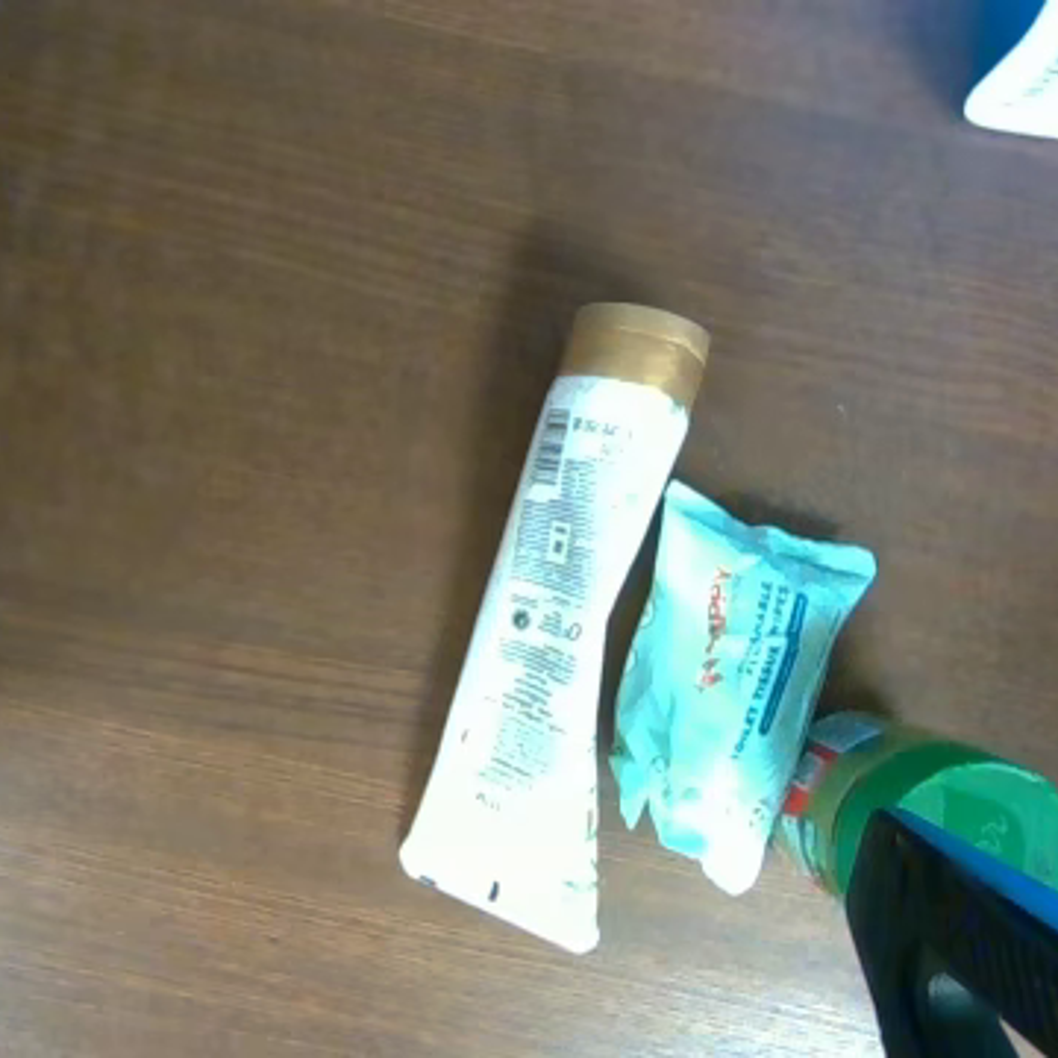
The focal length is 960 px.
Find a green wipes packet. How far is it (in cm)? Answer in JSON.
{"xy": [759, 589], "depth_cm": 32.0}
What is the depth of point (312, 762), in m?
0.35
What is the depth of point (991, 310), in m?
0.36
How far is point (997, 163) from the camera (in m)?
0.36
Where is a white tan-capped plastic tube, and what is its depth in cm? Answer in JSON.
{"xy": [498, 847], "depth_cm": 32.6}
